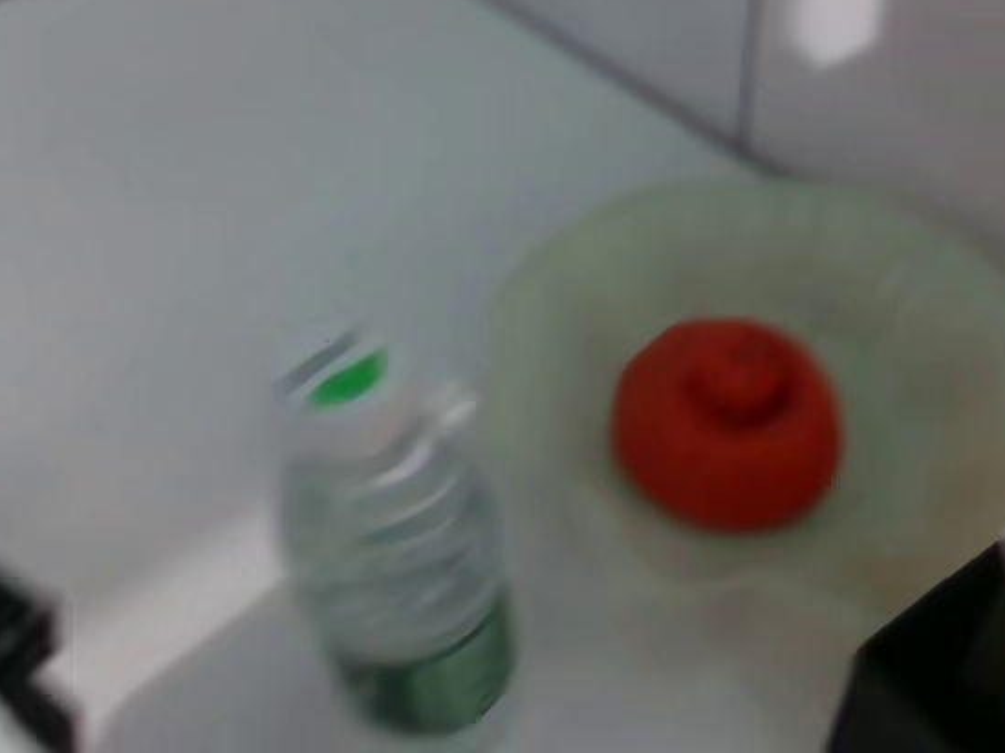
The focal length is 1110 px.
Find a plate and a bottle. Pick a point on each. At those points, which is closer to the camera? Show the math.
Plate: at (967, 303), depth ≈ 44.4 cm
Bottle: at (403, 579), depth ≈ 28.2 cm
Compare the depths: 28.2 < 44.4
Closer: bottle
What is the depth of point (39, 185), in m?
0.565
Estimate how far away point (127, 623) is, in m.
0.400
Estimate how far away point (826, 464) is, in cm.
41.1
